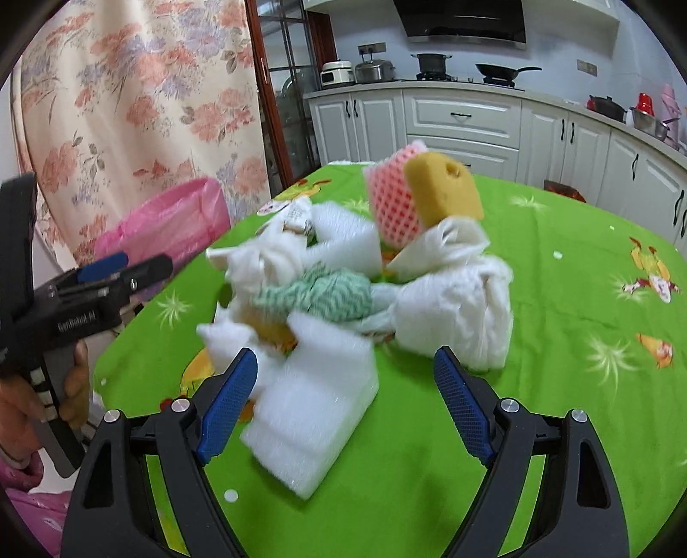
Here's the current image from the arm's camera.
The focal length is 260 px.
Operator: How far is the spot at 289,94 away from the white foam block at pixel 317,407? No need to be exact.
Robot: 237 cm
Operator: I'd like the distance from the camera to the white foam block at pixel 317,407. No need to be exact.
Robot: 13 cm
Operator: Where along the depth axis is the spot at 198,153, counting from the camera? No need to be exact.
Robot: 53 cm
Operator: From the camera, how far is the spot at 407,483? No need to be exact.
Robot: 12 cm
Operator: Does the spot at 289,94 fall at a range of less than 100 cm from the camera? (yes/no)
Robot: no
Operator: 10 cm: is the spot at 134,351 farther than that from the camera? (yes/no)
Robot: yes
